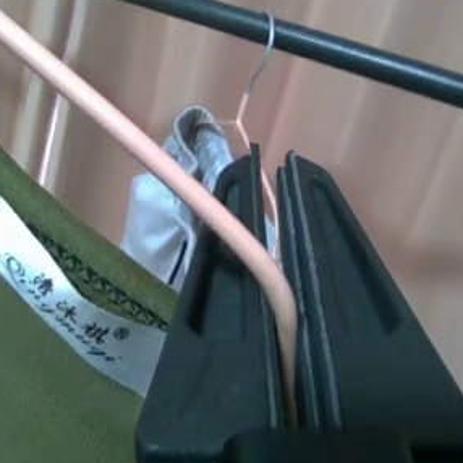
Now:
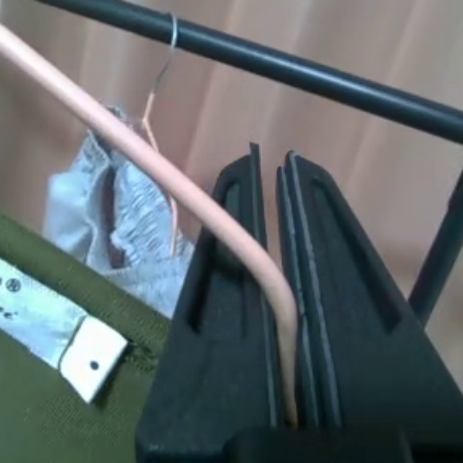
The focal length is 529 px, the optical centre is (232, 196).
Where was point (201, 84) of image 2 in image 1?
[281, 85]
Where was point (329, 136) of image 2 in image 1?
[415, 138]
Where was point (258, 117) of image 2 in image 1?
[341, 120]
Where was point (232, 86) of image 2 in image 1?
[313, 86]
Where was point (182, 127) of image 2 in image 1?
[261, 128]
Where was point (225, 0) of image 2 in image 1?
out of view
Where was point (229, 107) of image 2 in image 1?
[309, 108]
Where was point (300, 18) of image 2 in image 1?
[385, 15]
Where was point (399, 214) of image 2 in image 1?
out of view
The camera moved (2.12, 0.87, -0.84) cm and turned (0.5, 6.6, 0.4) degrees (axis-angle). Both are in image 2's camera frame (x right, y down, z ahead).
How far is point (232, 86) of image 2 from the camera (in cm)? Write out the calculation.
Match in image 1: (313, 86)
Lens distortion: small
Corrected for the turn = (313, 86) rotated by (-0.5, -6.6, -0.4) degrees = (251, 92)
Disparity in x = 251 - 232 = 19 px
Pixels from centre = 251 - 232 = 19 px
Depth = (focal length * move right - pixels from centre * move ahead) / disparity = (529 * 2.12 - 19 * (-0.84)) / 19 = (1121.48 - (-15.96)) / 19 = 1137.44 / 19 = 59.9 cm
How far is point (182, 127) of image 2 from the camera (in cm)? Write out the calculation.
Match in image 1: (261, 128)
Lens distortion: small
Corrected for the turn = (261, 128) rotated by (-0.5, -6.6, -0.4) degrees = (200, 133)
Disparity in x = 200 - 182 = 18 px
Pixels from centre = 200 - 232 = -32 px
Depth = (focal length * move right - pixels from centre * move ahead) / disparity = (529 * 2.12 - (-32) * (-0.84)) / 18 = (1121.48 - 26.88) / 18 = 1094.6 / 18 = 60.8 cm
